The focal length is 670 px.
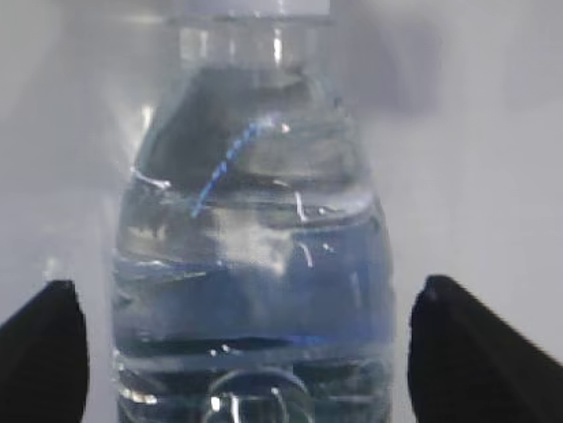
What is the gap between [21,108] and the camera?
6.38 inches

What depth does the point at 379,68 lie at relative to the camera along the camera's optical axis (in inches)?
6.44

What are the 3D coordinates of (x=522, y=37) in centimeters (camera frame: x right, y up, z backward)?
(5.9, 4.2, -16.3)

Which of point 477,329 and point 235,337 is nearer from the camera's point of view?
point 477,329

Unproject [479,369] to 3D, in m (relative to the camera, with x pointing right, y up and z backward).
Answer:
(0.026, -0.021, -0.092)

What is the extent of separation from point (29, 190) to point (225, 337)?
0.07 metres

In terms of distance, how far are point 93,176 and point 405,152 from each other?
8.0 centimetres

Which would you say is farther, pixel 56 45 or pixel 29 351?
pixel 56 45

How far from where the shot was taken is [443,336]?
10.4cm

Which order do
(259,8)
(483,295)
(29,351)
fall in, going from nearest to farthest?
(29,351), (259,8), (483,295)

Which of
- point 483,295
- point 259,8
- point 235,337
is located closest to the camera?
point 235,337

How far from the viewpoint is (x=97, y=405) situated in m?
0.19

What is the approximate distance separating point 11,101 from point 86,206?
32mm

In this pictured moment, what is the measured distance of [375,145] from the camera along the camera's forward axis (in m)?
0.17

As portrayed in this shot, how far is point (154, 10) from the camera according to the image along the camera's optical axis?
0.16m

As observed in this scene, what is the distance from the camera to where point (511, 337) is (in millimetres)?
97

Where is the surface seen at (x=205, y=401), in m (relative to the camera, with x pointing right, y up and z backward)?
(-0.015, -0.036, -0.130)

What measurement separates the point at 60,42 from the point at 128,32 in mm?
17

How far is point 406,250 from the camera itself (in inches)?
7.04

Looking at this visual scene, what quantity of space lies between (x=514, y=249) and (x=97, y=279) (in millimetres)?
110

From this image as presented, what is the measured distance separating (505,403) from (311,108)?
9.5 centimetres

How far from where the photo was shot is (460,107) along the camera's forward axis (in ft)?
0.55

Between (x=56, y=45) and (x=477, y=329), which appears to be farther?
(x=56, y=45)
